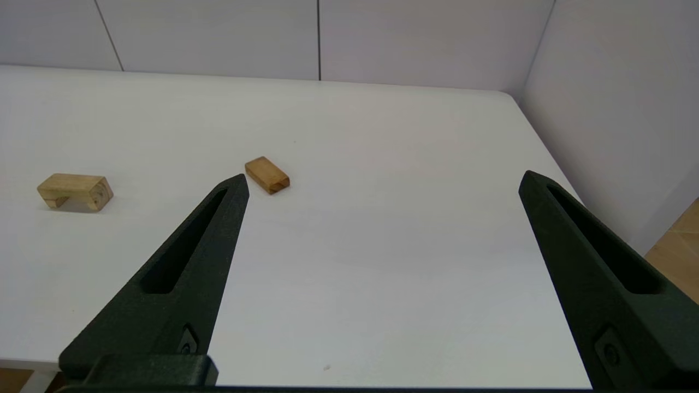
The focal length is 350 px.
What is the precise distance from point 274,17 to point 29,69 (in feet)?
1.667

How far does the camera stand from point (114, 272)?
311 mm

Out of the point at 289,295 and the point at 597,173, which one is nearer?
the point at 289,295

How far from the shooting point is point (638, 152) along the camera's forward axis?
374 mm

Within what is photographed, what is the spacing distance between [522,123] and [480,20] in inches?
7.29

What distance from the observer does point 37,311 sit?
0.279m

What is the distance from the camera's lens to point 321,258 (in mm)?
327

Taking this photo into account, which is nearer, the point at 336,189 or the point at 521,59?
the point at 336,189

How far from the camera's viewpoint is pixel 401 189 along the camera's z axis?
0.410m

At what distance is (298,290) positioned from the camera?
299mm

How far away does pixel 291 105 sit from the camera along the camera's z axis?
1.903ft

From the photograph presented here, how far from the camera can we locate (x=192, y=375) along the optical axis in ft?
0.184

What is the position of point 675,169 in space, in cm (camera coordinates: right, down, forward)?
(30.6, -2.8, 33.0)

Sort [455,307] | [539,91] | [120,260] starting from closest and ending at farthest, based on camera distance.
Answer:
[455,307]
[120,260]
[539,91]

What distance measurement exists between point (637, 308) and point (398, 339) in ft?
0.696

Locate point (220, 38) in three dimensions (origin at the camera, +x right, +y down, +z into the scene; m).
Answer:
(-0.230, -0.286, 0.623)

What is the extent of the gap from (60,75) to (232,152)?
47.3 cm

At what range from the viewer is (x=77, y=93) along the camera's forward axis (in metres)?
0.608

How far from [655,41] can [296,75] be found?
0.515 meters

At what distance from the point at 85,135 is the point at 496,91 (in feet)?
2.200

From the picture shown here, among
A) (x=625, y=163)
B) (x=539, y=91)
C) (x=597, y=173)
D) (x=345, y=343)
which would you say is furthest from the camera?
(x=539, y=91)

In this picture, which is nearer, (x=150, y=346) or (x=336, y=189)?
(x=150, y=346)

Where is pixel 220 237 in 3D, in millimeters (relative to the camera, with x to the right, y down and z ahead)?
(-35, 10, 97)
